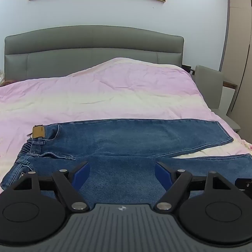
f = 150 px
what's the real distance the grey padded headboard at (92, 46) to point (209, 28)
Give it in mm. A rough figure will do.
1539

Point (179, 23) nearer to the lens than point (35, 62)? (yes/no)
no

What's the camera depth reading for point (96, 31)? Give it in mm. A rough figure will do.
1157

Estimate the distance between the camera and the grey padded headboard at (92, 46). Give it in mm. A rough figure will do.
1208

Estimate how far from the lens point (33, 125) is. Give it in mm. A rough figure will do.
518

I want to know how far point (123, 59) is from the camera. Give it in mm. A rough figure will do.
1179

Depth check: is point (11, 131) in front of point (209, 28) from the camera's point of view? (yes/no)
yes

